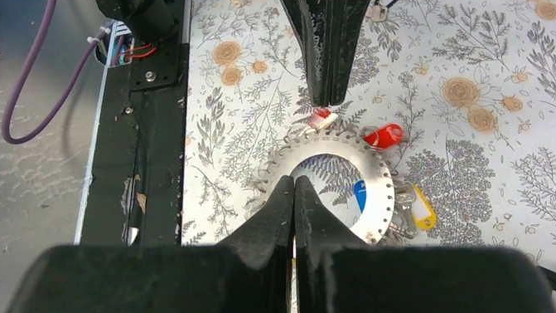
From the camera's view, to sweep the yellow tag at (421,210) away from the gripper, do you sweep to the right?
A) no
B) yes
B
If you scatter-plot the objects' pixel coordinates on matplotlib's default y-up axes without inverting them, which of the red key at (387,135) or the yellow tag at (421,210) is plotted lower?
A) the red key
B) the yellow tag
A
A crop window starts centred on the image; to bring it closer to the red key at (387,135), should it slide right or left?
A) right
B) left
A
Panning which way, left or right, would carry the yellow tag at (421,210) out of view before it ever reaches the centre?
A) right
B) left
B
In a 1x2 grid whose cells are indexed by decreasing x, which cell contains the red key at (387,135), column 1 or column 0?
A) column 1
B) column 0
B
